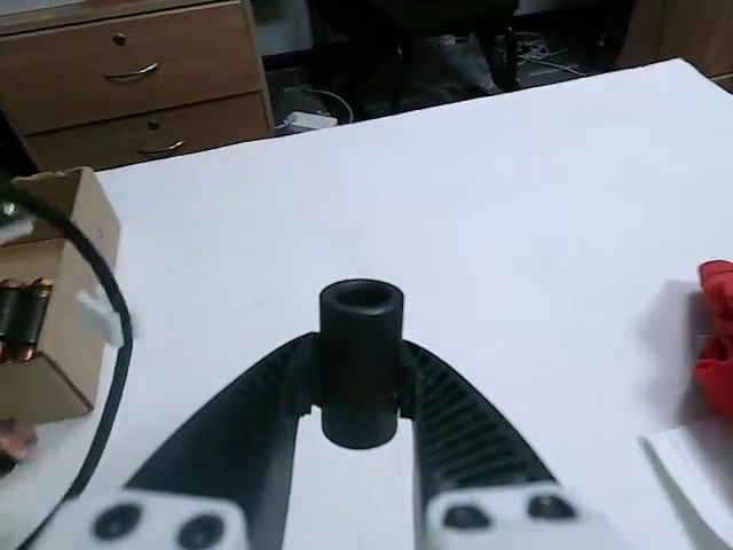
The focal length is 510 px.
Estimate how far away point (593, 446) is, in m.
0.245
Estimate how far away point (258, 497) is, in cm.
8.1
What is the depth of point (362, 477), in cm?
23.7
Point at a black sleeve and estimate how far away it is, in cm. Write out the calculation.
Position in the image: (361, 332)
Edges: (321, 364), (402, 364)
Size in pixels = 402 - 321 = 81 px
Real size ≈ 2.0 cm
Depth = focal length · real size / size in pixels = 510 · 2.0 / 81 = 12.6 cm
